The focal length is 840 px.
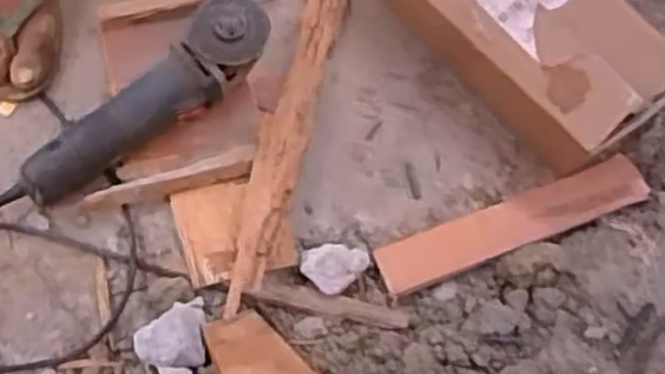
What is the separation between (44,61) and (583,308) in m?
0.575

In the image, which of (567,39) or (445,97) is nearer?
(567,39)

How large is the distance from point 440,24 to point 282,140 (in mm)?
227

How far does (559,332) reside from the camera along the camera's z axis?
0.789m

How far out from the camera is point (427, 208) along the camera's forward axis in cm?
87.0

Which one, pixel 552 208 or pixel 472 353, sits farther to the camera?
pixel 552 208

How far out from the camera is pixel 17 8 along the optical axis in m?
0.826

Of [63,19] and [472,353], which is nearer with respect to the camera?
[472,353]

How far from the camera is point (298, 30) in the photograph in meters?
0.894

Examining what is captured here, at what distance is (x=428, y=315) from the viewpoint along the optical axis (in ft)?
2.745

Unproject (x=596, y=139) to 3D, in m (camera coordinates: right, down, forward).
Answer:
(0.239, -0.044, 0.793)

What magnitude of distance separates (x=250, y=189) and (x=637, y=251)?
366mm

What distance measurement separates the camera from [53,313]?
0.783 metres

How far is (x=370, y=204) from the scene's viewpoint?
2.813ft

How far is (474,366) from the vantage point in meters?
0.765

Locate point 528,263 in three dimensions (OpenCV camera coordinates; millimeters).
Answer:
(180, 70, 807)

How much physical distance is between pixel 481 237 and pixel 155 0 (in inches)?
16.48

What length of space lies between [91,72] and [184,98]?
13.7cm

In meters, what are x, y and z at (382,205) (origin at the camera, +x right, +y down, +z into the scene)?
(0.049, 0.018, 0.860)

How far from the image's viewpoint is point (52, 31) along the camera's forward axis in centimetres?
83.9

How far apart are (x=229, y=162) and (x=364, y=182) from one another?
141 mm
